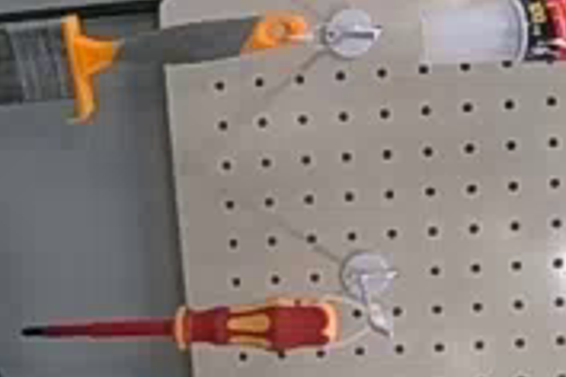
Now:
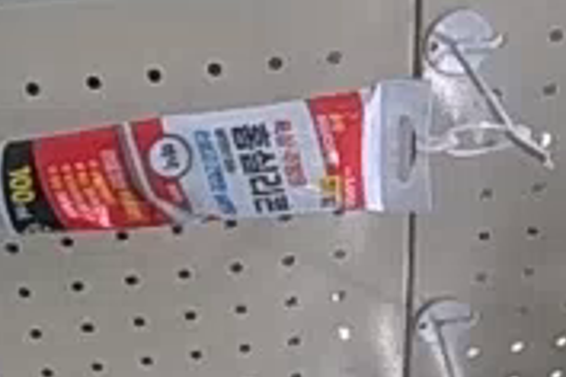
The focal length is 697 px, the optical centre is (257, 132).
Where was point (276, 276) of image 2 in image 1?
out of view
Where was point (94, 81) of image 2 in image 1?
hidden
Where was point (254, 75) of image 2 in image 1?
out of view
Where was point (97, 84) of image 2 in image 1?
hidden
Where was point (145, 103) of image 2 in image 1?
hidden
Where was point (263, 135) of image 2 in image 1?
out of view
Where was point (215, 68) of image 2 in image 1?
out of view
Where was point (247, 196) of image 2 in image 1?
out of view
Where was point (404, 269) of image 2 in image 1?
out of view
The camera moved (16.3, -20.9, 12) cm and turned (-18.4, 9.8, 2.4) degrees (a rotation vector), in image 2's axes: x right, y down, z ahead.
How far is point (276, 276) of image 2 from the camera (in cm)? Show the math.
In image 1: out of view, so can't triangulate
Estimated depth: about 38.7 cm
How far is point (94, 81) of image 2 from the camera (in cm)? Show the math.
In image 1: hidden, so can't triangulate
Estimated depth: about 33.1 cm
